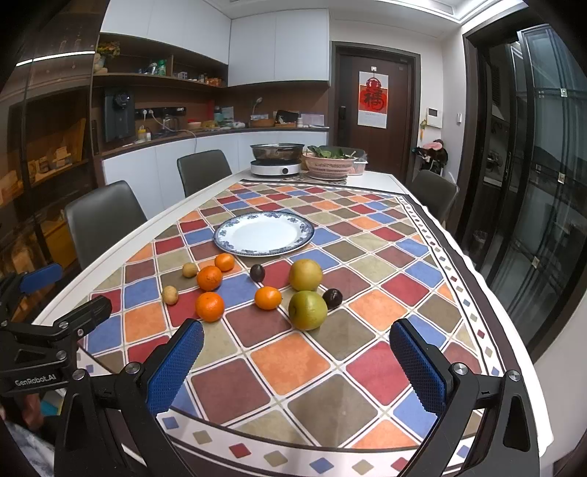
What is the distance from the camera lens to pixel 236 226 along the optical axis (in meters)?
0.52

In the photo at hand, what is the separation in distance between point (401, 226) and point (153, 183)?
50.74 inches

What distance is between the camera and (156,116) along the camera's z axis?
4.300 feet

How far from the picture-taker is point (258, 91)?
1.99 m

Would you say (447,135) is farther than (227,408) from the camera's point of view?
Yes

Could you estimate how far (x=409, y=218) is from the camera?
624 mm

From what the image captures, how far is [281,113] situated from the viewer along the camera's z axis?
2063mm

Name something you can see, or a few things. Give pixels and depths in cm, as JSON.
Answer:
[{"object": "yellow pear", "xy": [305, 274], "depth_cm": 31.5}, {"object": "green pear", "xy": [307, 310], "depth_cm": 25.3}, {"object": "small tan fruit", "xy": [170, 294], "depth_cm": 29.1}]

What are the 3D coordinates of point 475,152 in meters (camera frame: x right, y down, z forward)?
(1.542, -0.872, 1.355)

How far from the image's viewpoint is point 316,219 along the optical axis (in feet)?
1.91

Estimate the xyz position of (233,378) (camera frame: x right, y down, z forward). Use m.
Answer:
(-0.068, 0.135, 0.210)

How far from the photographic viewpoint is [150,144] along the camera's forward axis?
989 mm

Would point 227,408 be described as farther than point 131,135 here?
No

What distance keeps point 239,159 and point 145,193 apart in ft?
4.20

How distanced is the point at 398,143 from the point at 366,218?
2.18 metres

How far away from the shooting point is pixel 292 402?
19.0 cm

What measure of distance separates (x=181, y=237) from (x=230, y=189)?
1.330ft
